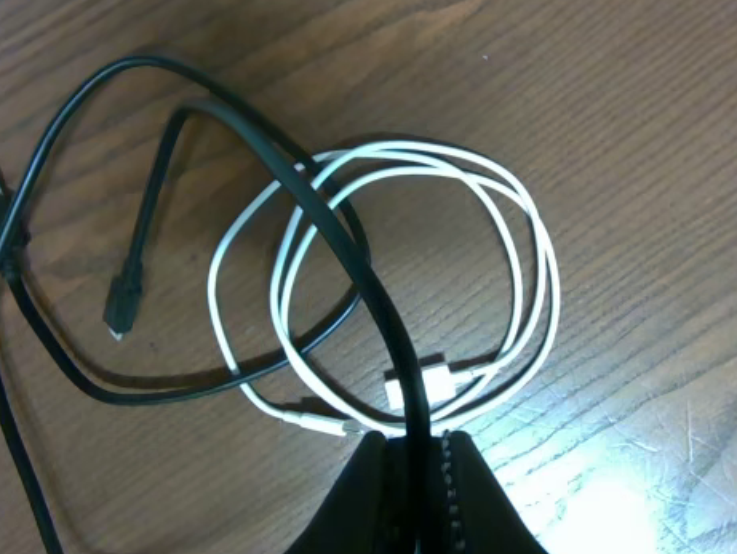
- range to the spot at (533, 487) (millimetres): 205
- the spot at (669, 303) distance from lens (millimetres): 199
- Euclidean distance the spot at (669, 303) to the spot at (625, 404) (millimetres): 45
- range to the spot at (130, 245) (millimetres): 212
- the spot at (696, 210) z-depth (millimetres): 198
